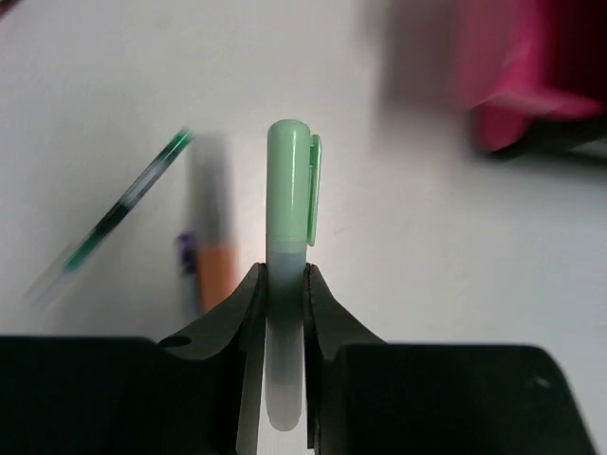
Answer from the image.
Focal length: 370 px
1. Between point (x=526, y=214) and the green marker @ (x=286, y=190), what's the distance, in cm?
Approx. 28.2 cm
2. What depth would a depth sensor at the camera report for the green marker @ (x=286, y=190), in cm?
Approx. 12.5 cm
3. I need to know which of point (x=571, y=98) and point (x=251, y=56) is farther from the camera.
Point (x=251, y=56)
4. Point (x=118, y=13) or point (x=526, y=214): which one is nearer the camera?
Point (x=118, y=13)
